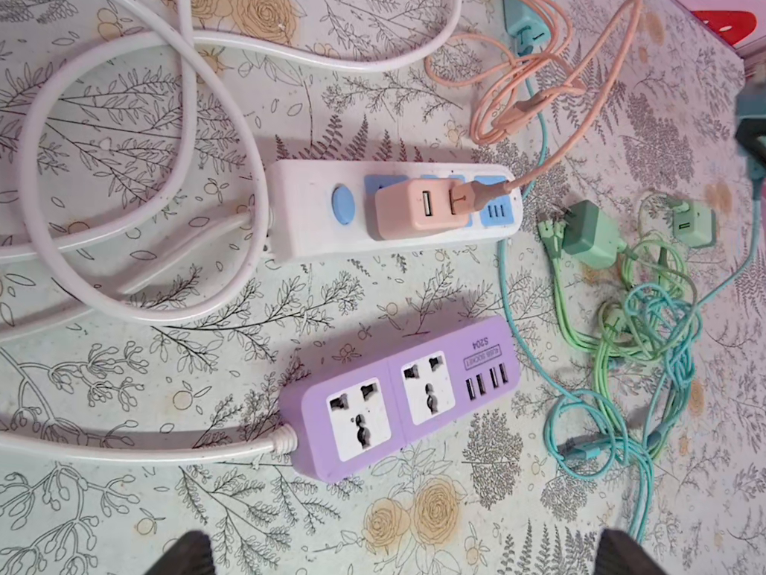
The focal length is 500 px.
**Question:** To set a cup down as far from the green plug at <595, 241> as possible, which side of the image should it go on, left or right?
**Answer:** Left

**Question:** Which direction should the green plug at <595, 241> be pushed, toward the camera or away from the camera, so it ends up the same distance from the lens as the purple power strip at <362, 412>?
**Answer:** Toward the camera

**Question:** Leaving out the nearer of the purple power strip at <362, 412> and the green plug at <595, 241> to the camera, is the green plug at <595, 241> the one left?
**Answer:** Yes

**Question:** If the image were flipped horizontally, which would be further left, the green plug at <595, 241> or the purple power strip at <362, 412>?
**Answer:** The green plug

